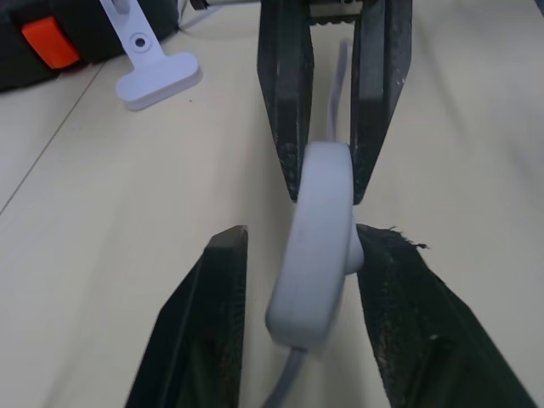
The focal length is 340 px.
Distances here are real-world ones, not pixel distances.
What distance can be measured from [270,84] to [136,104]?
0.747 feet

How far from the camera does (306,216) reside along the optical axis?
0.251ft

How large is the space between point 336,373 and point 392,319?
8.0 centimetres

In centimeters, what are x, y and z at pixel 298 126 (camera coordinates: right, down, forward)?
(0.7, -2.2, 9.3)

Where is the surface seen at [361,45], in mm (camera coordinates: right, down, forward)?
(26, -46, 95)

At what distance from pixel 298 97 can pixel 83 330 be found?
6.78 inches

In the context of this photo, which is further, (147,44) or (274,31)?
(147,44)

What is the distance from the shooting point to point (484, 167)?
0.615 feet

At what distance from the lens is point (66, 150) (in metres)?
0.281

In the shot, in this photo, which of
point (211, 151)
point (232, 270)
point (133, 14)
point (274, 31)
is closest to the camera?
point (232, 270)

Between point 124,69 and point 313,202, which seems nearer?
point 313,202

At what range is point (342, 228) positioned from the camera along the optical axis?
2.92 inches

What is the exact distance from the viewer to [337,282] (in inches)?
2.71

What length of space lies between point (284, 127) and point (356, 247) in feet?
0.125

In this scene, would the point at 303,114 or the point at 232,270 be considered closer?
the point at 232,270

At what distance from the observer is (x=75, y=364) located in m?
0.172

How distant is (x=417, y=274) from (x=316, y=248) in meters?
0.023

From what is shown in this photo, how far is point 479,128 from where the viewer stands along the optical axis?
203 mm

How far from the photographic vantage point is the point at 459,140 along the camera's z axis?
0.201 metres

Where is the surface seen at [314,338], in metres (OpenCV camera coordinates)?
(0.008, 0.026, 0.066)

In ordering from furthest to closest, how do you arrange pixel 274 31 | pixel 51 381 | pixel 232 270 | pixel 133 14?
pixel 133 14 > pixel 51 381 > pixel 274 31 > pixel 232 270

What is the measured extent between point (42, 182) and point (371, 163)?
0.891 feet

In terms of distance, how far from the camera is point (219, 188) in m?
0.218
